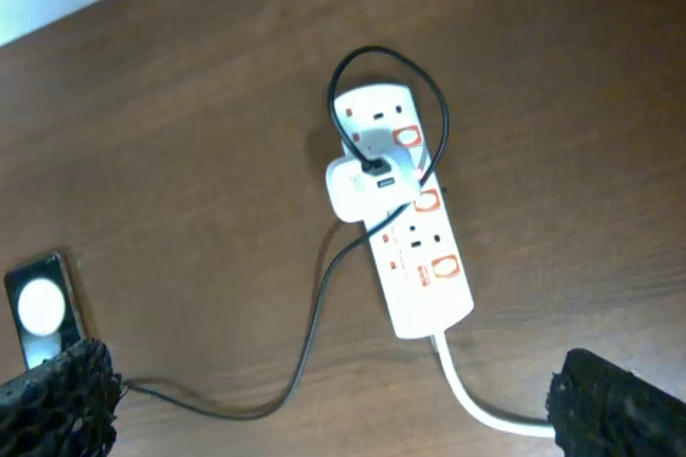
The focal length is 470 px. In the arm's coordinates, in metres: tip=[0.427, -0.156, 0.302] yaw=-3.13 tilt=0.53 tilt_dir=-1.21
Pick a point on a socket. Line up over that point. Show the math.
Socket: at (416, 249)
Spot straight below the gripper: (410, 266)
Gap right in the picture ≈ 0.004 m
Gap up in the picture ≈ 0.014 m
Picture right, in the arm's axes = (cos(yaw), sin(yaw)) = (cos(-3.13), sin(-3.13)) = (-1.000, -0.012)
Picture up, in the arm's axes = (-sin(yaw), cos(yaw)) = (0.012, -1.000)
Move = gap right × picture right + gap up × picture up = 0.004 × (-1.000, -0.012) + 0.014 × (0.012, -1.000) = (-0.004, -0.014) m
Target = tip + move = (0.427, -0.156) + (-0.004, -0.014) = (0.423, -0.170) m
Distance to move = √((-0.004)² + (-0.014)²) = 0.015 m
Already lined up (within 0.02 m)? 0.015 < 0.02, so yes
